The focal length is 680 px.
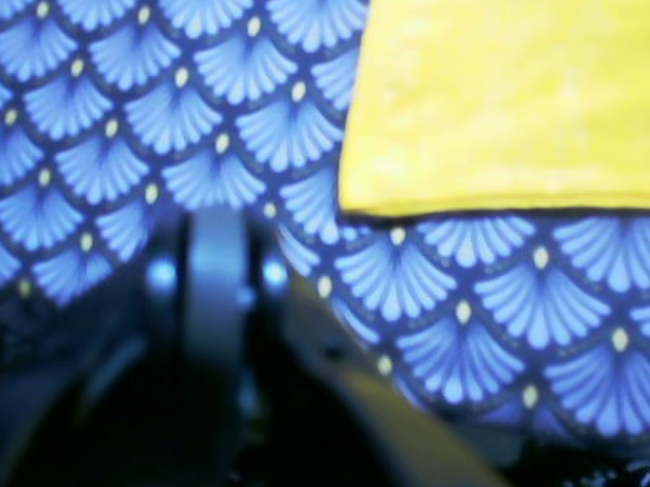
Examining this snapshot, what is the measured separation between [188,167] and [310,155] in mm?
39

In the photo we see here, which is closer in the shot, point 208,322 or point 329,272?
point 208,322

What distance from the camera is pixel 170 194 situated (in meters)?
0.21

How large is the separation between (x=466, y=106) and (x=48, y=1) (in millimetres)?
145

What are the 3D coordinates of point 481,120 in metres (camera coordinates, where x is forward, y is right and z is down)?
(0.210, 0.043, -0.035)

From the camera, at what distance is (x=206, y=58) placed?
0.22m

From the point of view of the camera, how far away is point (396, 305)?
0.663ft

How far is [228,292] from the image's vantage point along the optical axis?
0.10m

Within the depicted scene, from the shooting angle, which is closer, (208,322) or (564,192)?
(208,322)

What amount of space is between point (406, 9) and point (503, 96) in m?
0.04

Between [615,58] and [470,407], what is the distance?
0.11 meters

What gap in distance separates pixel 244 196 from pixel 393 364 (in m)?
0.07

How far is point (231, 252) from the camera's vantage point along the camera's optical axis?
0.10m

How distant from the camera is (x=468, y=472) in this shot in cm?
7.1

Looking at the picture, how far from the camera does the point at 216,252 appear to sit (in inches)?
3.84

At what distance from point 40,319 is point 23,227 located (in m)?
0.03

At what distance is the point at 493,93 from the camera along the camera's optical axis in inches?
8.34

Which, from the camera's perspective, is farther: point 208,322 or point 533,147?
point 533,147

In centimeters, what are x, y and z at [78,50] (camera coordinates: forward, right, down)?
(22.7, -8.5, -6.7)

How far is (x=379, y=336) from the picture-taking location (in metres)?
0.20

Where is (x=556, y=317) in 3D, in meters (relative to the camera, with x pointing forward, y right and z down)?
(0.199, 0.061, 0.021)
